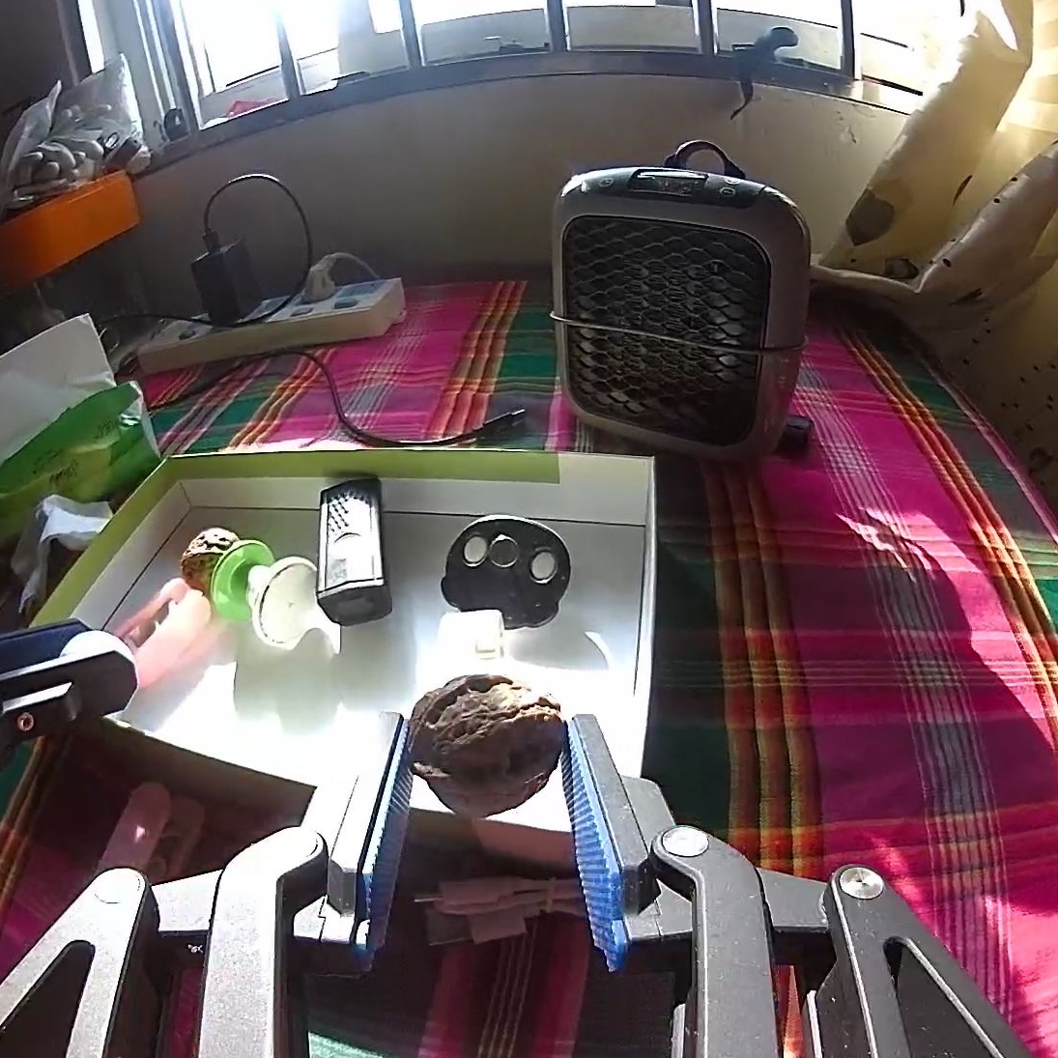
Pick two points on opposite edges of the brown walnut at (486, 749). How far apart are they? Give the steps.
Actual span ≈ 2.9 cm
Opposite edges: (486, 674), (486, 816)
Span in the image = 816 - 674 = 142 px
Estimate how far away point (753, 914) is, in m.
0.06
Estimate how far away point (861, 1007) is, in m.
0.04
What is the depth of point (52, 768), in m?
0.19
